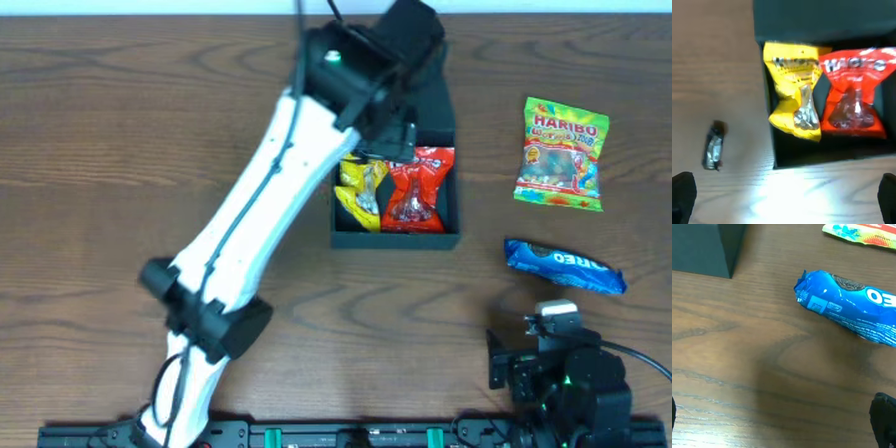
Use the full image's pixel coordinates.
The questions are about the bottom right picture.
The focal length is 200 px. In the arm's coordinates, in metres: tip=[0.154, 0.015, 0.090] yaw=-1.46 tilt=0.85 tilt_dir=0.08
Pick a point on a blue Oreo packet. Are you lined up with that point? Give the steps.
Blue Oreo packet: pixel (885, 314)
Going straight down, the gripper lands at: (767, 416)
Gap right in the picture ≈ 0.111 m
Gap up in the picture ≈ 0.089 m
Picture right, in the arm's axes = (cos(yaw), sin(yaw)) = (cos(-1.46), sin(-1.46)) = (0.111, -0.994)
Picture up, in the arm's axes = (-sin(yaw), cos(yaw)) = (0.994, 0.111)
Move = gap right × picture right + gap up × picture up = 0.111 × (0.111, -0.994) + 0.089 × (0.994, 0.111) = (0.101, -0.100) m
Target = tip + move = (0.154, 0.015) + (0.101, -0.100) = (0.255, -0.085) m
Length of the move = √(0.101² + (-0.100)²) = 0.142 m
Lined up (within 0.02 m)? 0.142 ≥ 0.02, so no
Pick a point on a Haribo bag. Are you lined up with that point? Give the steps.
Haribo bag: pixel (880, 233)
Going straight down, the gripper lands at: (767, 416)
Gap right in the picture ≈ 0.140 m
Gap up in the picture ≈ 0.216 m
Picture right, in the arm's axes = (cos(yaw), sin(yaw)) = (cos(-1.46), sin(-1.46)) = (0.111, -0.994)
Picture up, in the arm's axes = (-sin(yaw), cos(yaw)) = (0.994, 0.111)
Move = gap right × picture right + gap up × picture up = 0.140 × (0.111, -0.994) + 0.216 × (0.994, 0.111) = (0.230, -0.115) m
Target = tip + move = (0.154, 0.015) + (0.230, -0.115) = (0.384, -0.100) m
Length of the move = √(0.230² + (-0.115)²) = 0.257 m
Lined up (within 0.02 m)? 0.257 ≥ 0.02, so no
